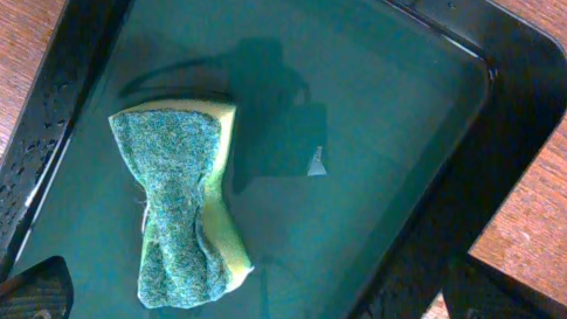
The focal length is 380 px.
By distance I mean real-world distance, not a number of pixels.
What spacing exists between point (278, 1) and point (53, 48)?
98 mm

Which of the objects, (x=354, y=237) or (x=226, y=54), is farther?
(x=354, y=237)

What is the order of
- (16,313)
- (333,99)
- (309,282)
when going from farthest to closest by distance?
(309,282) > (333,99) > (16,313)

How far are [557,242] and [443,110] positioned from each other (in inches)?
4.08

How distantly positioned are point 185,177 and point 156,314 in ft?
0.320

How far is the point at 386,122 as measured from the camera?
191 millimetres

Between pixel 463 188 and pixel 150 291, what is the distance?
15.4 centimetres

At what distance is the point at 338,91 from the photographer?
185mm

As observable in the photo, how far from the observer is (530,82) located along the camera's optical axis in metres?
0.164

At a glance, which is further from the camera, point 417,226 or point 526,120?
point 417,226

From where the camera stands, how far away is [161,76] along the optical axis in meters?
0.177

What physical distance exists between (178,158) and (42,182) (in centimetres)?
7.9

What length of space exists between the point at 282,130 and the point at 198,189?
52 millimetres

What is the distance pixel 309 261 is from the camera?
207 mm

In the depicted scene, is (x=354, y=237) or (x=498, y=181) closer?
(x=498, y=181)

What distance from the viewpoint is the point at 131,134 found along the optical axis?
6.11 inches

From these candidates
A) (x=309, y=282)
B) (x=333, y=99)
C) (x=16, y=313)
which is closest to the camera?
(x=16, y=313)

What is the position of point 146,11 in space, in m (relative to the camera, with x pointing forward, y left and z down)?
(0.169, 0.064, -0.069)

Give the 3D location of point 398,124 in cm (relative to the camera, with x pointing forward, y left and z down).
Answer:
(19.2, -5.7, -1.8)

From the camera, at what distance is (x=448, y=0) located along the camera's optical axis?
0.506 feet

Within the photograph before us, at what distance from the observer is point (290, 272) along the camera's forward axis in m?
0.208

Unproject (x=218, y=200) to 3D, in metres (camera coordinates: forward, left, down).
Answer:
(0.188, 0.033, 0.020)

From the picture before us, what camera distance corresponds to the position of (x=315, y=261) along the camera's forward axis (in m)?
0.208
